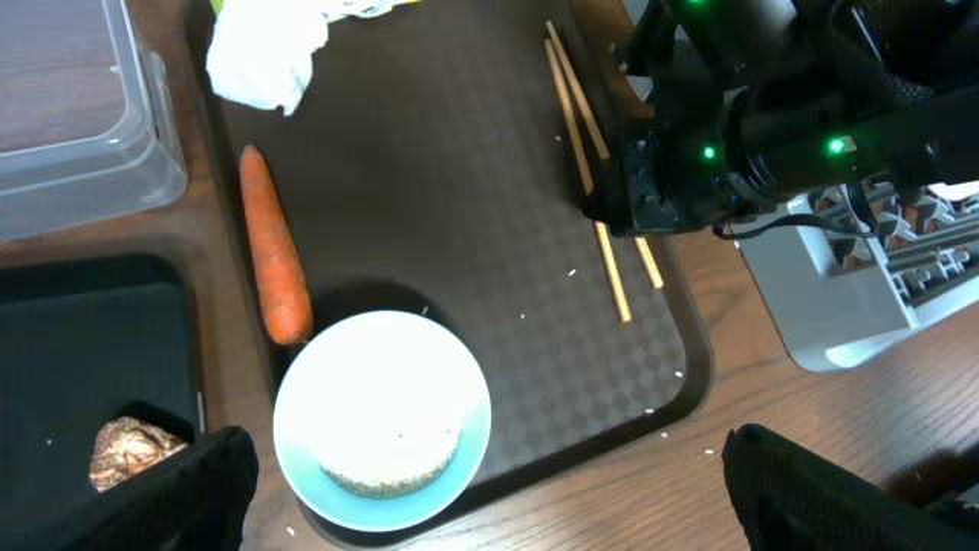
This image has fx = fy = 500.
Is the orange carrot less than 3.6 cm in width? Format: JSON
Answer:
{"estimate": true}
Which way, up or down in the image, would the orange carrot have to slide to end up at the brown serving tray at column 419, row 158? Format: JSON
Answer:
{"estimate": "up"}
